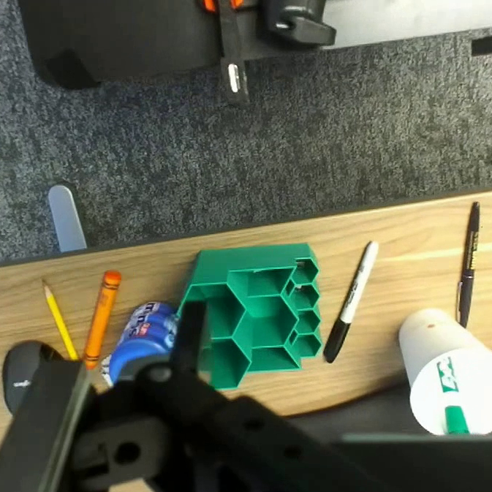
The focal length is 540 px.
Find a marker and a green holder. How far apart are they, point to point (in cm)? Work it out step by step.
Marker: at (344, 320), depth ≈ 55.2 cm
Green holder: at (253, 282), depth ≈ 49.5 cm
Difference in the image plane ≈ 10.2 cm
Depth difference = 55.2 - 49.5 = 5.7 cm
Distance = √(difference in the image plane² + depth difference²) = √(10.2² + 5.7²) = 11.7 cm
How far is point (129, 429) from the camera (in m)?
0.10
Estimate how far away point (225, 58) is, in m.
0.39
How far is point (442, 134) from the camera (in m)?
1.24
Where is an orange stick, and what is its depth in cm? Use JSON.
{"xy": [110, 278], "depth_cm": 52.8}
